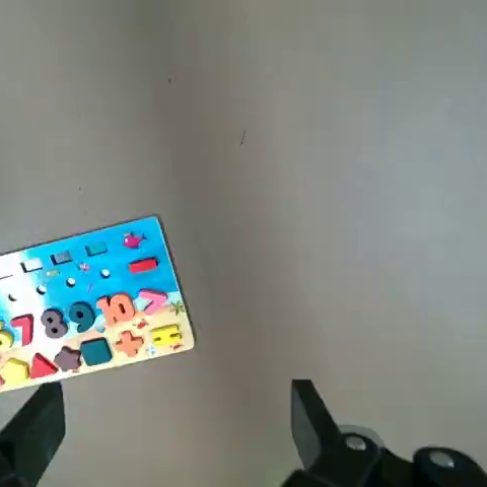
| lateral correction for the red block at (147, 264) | left |
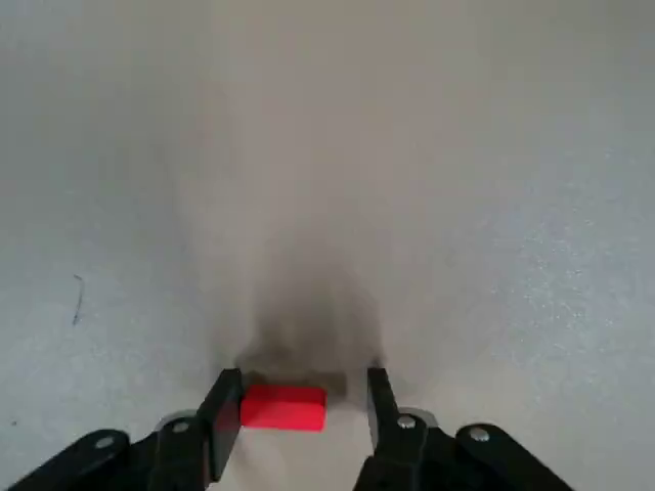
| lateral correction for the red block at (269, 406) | left |
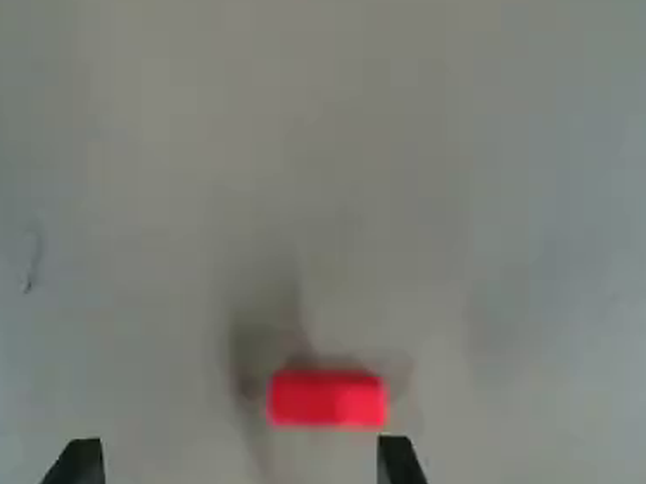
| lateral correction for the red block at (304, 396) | right |
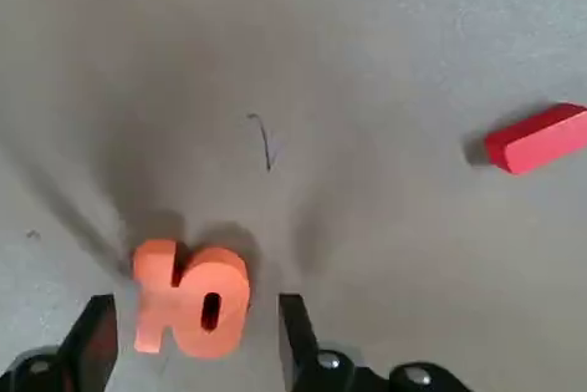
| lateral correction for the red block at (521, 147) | right |
